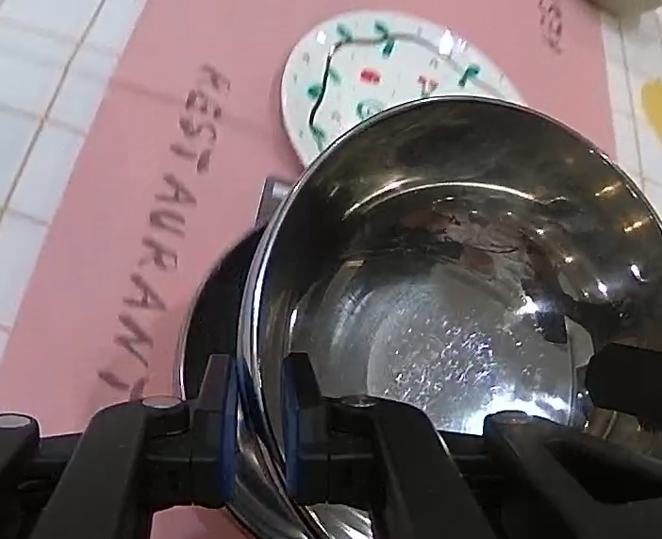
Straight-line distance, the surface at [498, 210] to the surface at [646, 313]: 5.4 centimeters.
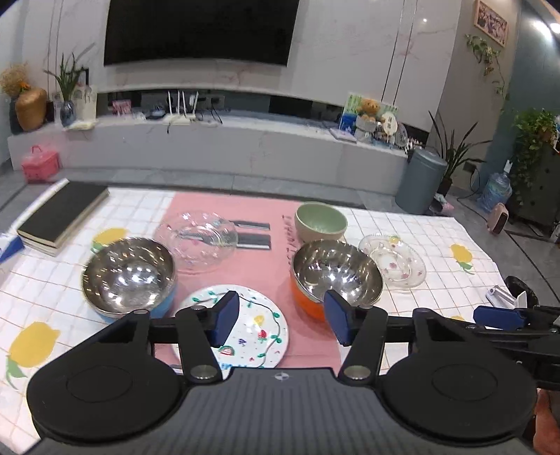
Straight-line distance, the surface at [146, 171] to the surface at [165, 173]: 13.8 centimeters.
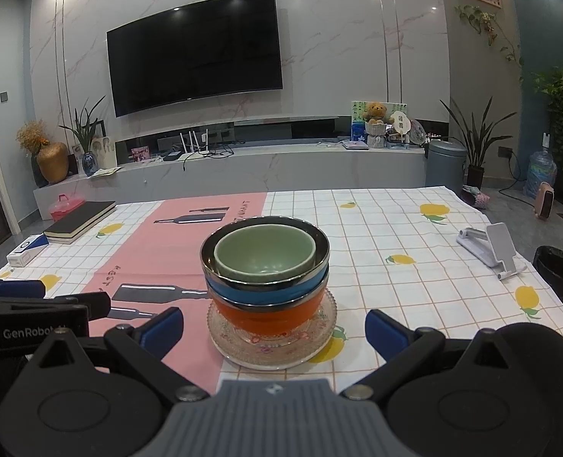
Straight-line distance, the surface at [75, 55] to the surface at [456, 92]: 292.2 centimeters.
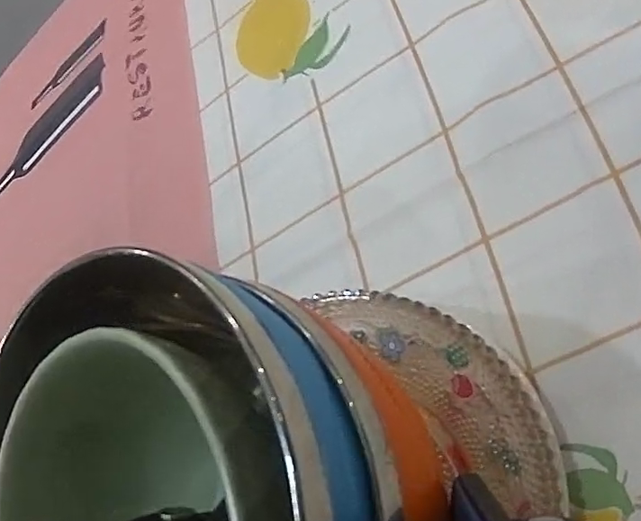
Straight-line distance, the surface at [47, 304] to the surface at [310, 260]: 13.8 centimeters.
